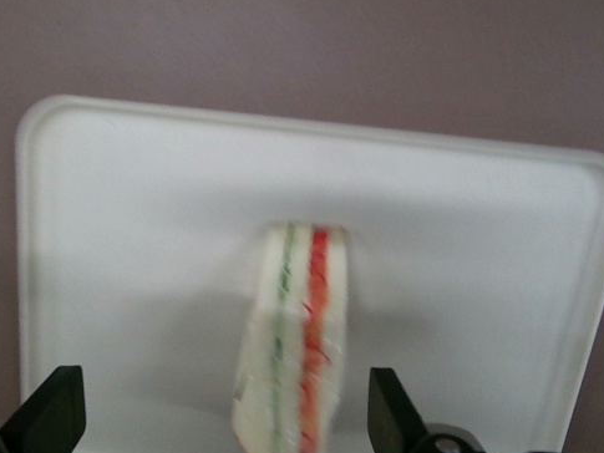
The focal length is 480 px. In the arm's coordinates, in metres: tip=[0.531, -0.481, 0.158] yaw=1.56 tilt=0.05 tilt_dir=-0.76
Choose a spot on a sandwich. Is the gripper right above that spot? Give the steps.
Sandwich: pixel (294, 344)
Spot straight below the gripper: (254, 250)
Error right in the image ≈ 0.024 m
Error up in the image ≈ -0.037 m
Image right, in the arm's axes = (cos(yaw), sin(yaw)) = (cos(1.56), sin(1.56)) = (0.011, 1.000)
Image up, in the arm's axes = (-sin(yaw), cos(yaw)) = (-1.000, 0.011)
Move = error right * image right + error up * image up = 0.024 * (0.011, 1.000) + (-0.037) * (-1.000, 0.011) = (0.037, 0.024) m
Goal = tip + move = (0.531, -0.481) + (0.037, 0.024) = (0.568, -0.457) m
Distance to move = sqrt(0.037^2 + 0.024^2) = 0.044 m
Lined up (within 0.02 m)? 0.044 >= 0.02, so no
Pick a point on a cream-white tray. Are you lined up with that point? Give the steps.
Cream-white tray: pixel (125, 238)
Spot straight below the gripper: (254, 250)
Error right in the image ≈ -0.085 m
Error up in the image ≈ 0.008 m
Image right, in the arm's axes = (cos(yaw), sin(yaw)) = (cos(1.56), sin(1.56)) = (0.011, 1.000)
Image up, in the arm's axes = (-sin(yaw), cos(yaw)) = (-1.000, 0.011)
Move = error right * image right + error up * image up = -0.085 * (0.011, 1.000) + 0.008 * (-1.000, 0.011) = (-0.009, -0.085) m
Goal = tip + move = (0.531, -0.481) + (-0.009, -0.085) = (0.522, -0.566) m
Distance to move = sqrt((-0.009)^2 + (-0.085)^2) = 0.085 m
Lined up (within 0.02 m)? 0.085 >= 0.02, so no
